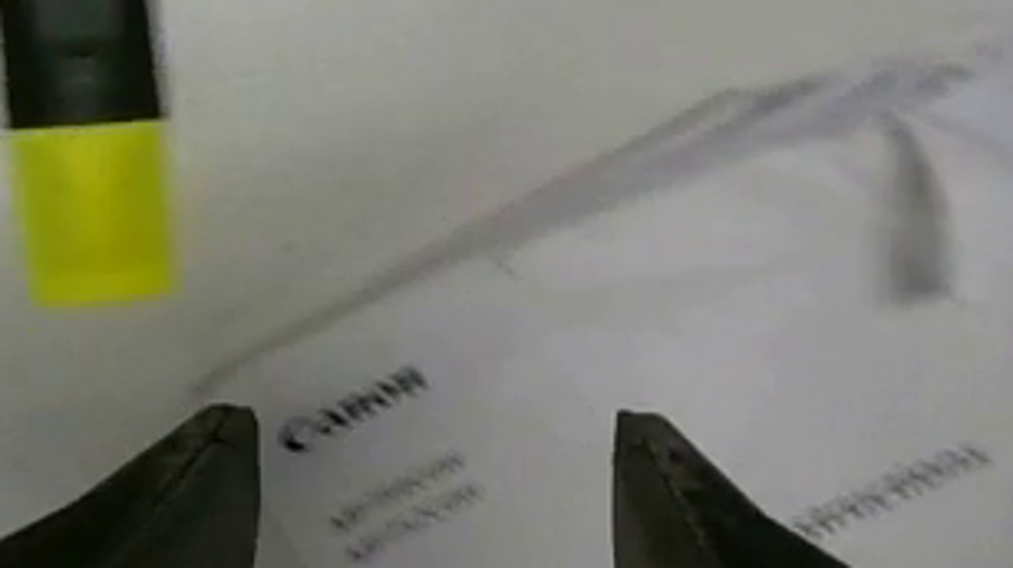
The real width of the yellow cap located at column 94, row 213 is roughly 2.5 centimeters.
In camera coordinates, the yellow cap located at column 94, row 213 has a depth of 22.9 centimeters.
